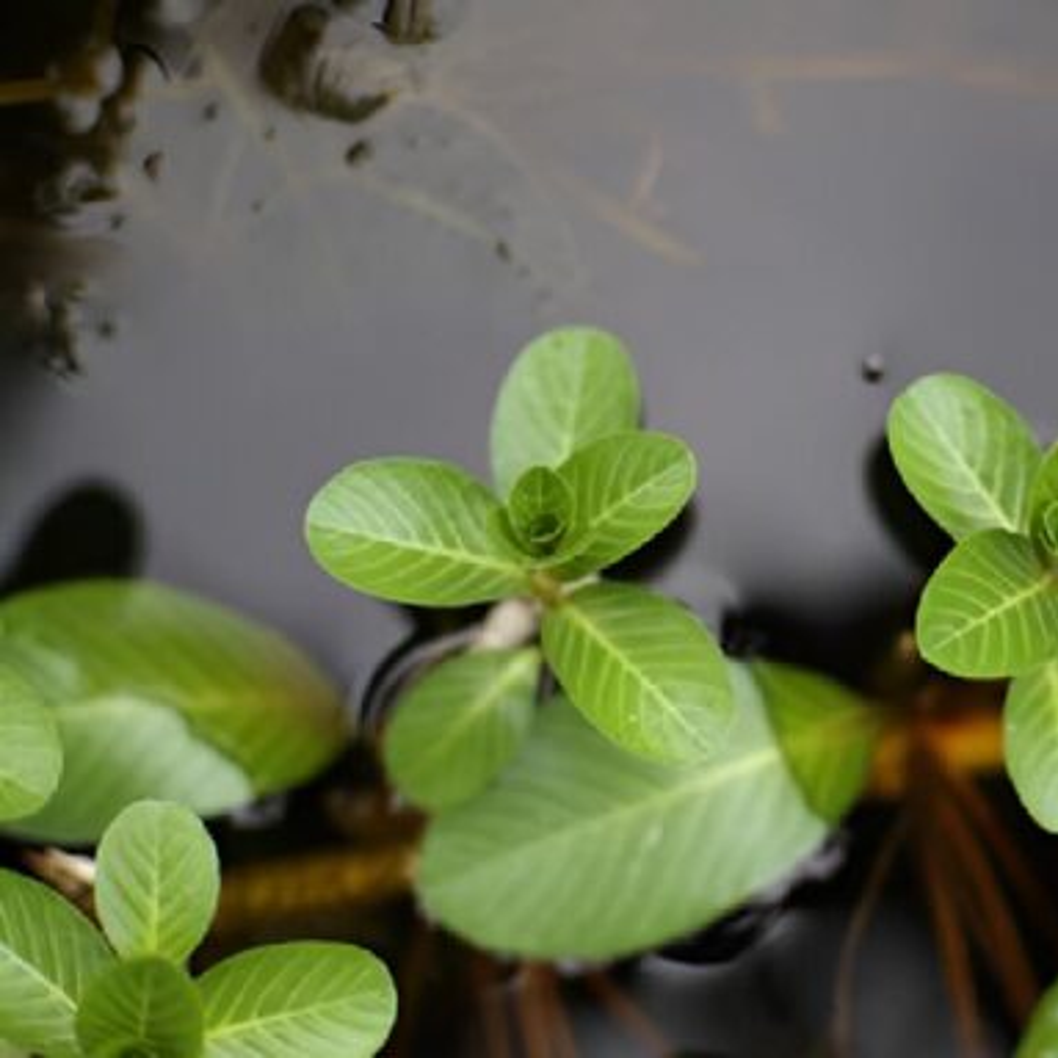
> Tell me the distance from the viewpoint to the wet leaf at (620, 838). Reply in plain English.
Close to 35.7 centimetres.
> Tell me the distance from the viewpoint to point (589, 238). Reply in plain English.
Close to 38.9 centimetres.
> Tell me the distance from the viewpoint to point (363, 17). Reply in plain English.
Close to 38.7 centimetres.
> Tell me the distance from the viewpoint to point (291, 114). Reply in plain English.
Close to 38.5 centimetres.
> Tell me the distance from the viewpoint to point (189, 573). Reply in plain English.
Close to 37.4 centimetres.
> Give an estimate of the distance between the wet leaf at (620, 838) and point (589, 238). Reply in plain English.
About 8.0 centimetres apart.
